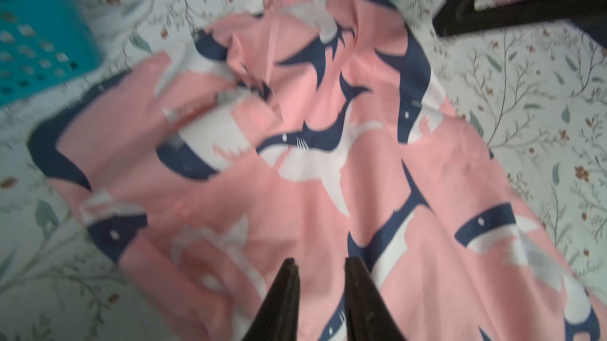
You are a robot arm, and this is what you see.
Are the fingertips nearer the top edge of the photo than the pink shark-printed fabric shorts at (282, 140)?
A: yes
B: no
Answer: B
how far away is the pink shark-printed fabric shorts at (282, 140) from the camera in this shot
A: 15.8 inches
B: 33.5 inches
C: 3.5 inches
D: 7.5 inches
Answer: D
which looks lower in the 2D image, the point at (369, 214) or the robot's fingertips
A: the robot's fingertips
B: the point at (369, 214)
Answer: A
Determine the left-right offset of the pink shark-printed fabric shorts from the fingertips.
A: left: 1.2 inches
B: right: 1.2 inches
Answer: A
